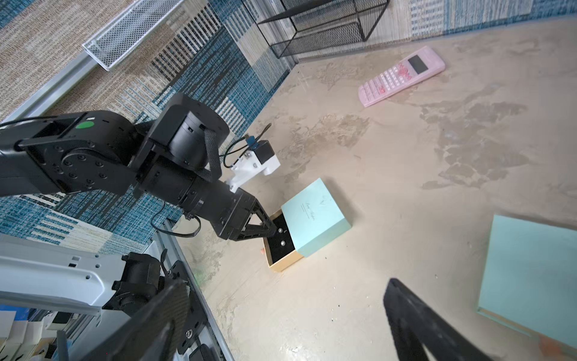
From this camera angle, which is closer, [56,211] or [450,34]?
[450,34]

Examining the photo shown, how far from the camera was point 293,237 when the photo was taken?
13.55 inches

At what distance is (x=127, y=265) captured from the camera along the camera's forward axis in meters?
0.361

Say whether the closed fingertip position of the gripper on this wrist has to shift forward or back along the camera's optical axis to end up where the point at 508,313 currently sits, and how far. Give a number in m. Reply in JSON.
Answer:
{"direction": "forward", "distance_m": 0.084}

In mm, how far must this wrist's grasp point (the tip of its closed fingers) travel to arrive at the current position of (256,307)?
306

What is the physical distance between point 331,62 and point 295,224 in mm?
539

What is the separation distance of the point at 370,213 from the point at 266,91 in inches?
25.67

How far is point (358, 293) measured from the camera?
28.1cm

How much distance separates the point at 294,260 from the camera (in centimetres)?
35.2

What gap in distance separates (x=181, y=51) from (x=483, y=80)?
726 mm

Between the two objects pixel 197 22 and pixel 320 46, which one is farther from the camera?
pixel 197 22

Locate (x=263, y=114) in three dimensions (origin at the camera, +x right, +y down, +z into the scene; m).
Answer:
(-0.076, -0.213, 0.715)

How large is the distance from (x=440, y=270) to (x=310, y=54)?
72.5 centimetres

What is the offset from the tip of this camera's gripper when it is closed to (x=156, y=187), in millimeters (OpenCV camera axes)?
(-158, -41, 152)

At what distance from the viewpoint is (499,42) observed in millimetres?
363

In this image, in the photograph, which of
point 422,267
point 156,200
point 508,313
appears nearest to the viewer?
point 508,313

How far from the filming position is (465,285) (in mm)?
228

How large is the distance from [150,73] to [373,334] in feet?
2.438

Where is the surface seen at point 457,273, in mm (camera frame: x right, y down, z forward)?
(203, 103, 236)

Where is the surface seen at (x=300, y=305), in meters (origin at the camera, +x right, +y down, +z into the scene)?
(0.024, 0.183, 0.313)

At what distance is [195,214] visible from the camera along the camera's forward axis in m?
0.282

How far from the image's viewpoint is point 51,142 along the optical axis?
186 millimetres

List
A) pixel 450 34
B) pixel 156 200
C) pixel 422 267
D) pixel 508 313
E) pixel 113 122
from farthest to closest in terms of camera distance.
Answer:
pixel 156 200
pixel 450 34
pixel 422 267
pixel 113 122
pixel 508 313

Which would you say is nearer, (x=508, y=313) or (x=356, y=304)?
(x=508, y=313)

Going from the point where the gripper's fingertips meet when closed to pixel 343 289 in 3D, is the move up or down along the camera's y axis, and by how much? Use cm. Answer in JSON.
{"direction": "down", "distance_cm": 9.9}

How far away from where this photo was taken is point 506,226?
0.685 ft

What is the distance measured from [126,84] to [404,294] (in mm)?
722
